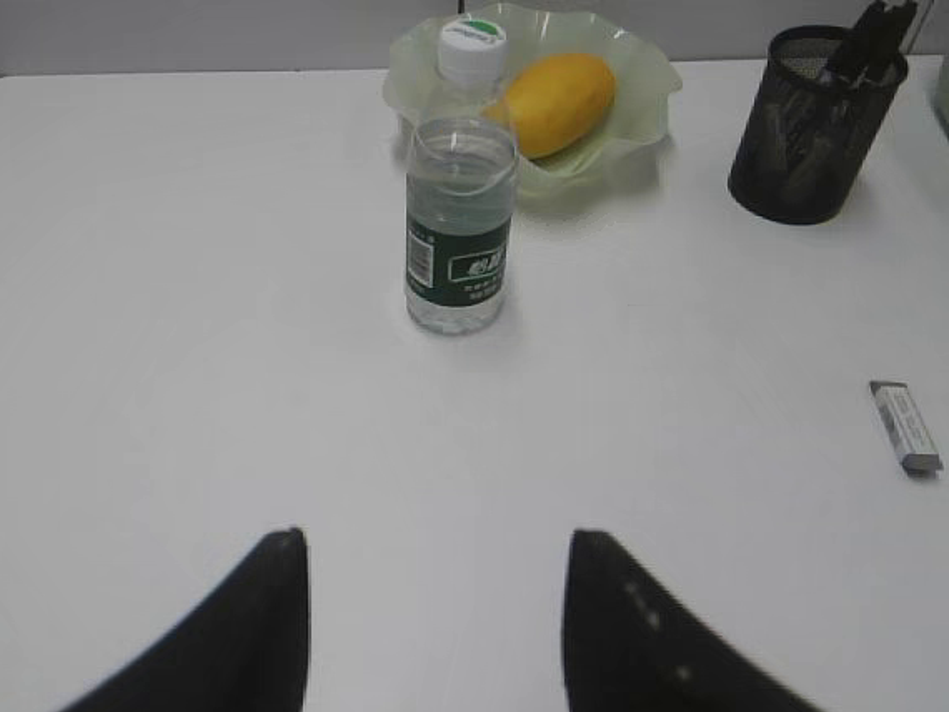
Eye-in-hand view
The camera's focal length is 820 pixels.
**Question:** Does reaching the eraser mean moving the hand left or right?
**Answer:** right

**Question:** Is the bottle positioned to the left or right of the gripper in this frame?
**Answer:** right

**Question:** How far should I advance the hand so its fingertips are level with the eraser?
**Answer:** 29.4 centimeters

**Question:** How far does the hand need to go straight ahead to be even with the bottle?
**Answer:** 32.2 centimeters

